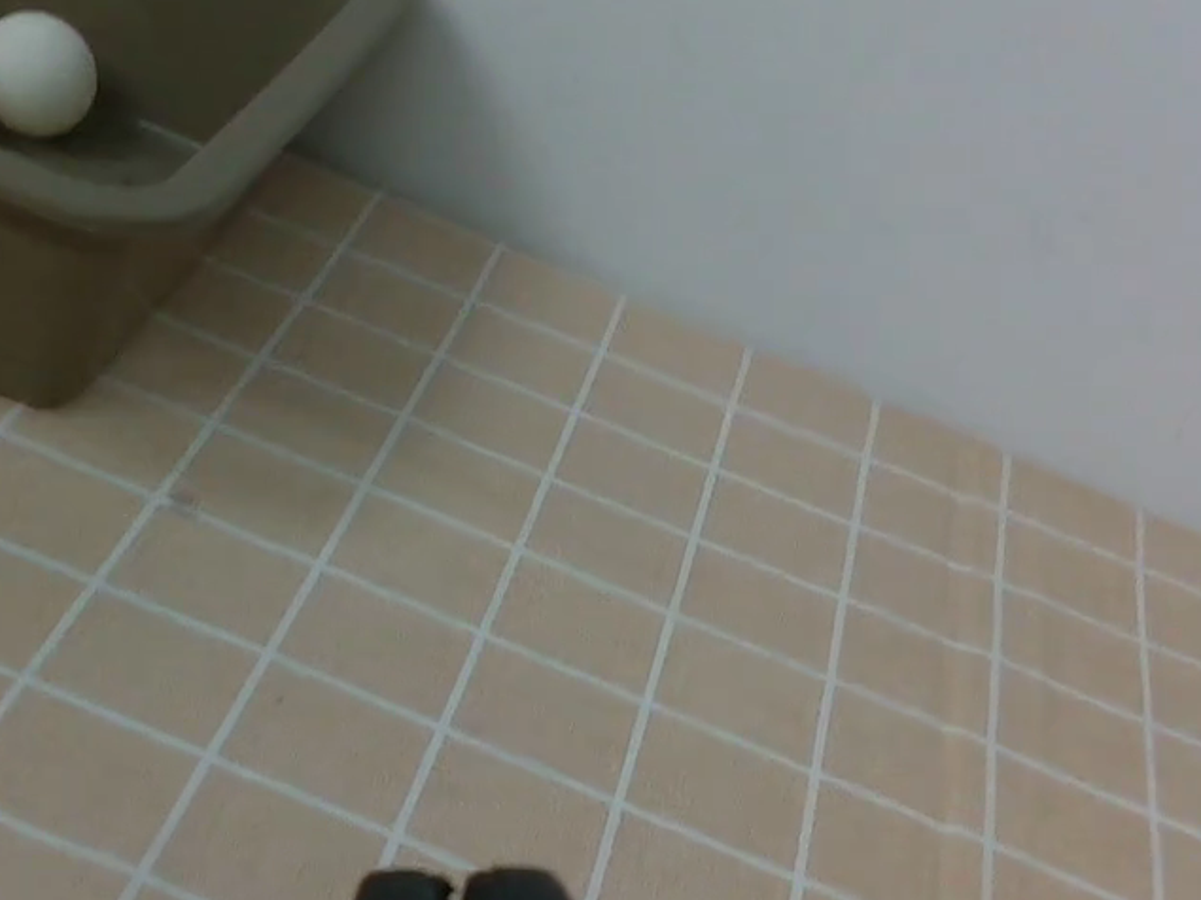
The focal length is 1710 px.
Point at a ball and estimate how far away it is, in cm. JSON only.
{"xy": [33, 51], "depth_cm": 56.2}
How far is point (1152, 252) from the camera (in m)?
0.558
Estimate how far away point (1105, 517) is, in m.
0.601
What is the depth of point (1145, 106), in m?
0.533
